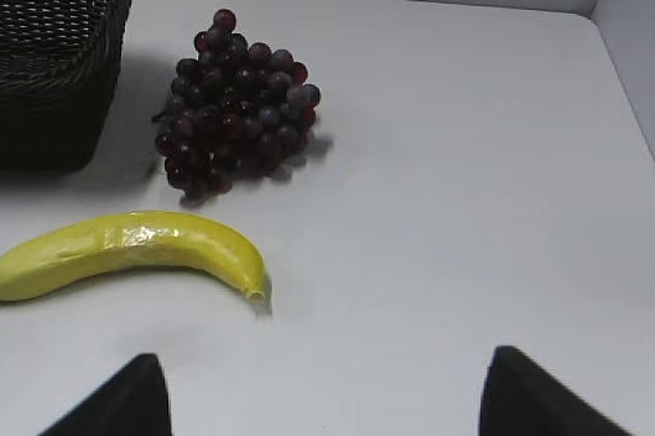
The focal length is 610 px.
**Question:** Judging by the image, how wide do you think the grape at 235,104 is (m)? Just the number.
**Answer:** 0.114

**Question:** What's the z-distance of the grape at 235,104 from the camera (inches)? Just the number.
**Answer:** 19.3

